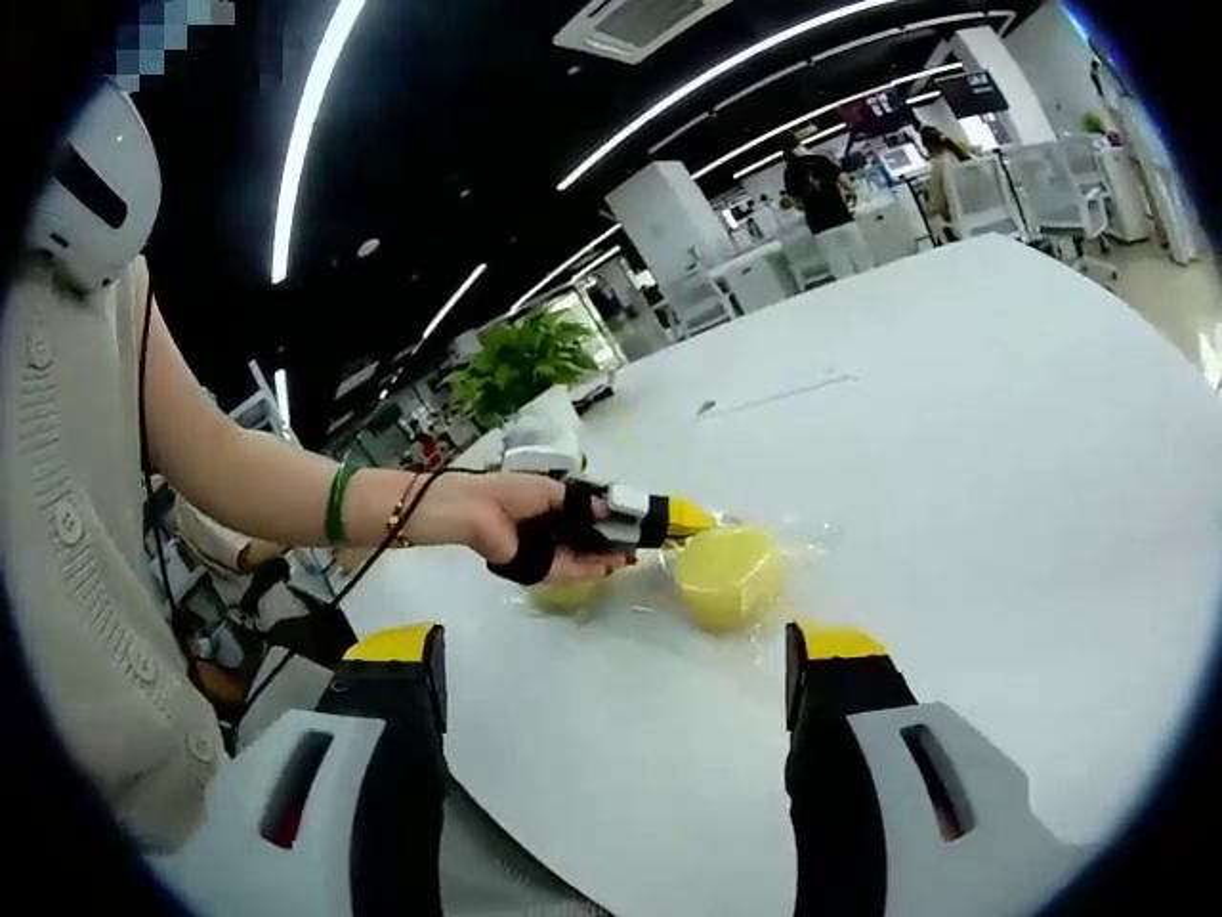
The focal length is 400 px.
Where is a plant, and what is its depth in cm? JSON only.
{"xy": [531, 354], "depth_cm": 89.1}
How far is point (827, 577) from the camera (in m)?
0.240
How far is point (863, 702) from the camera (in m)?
0.062
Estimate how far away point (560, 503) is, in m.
0.309
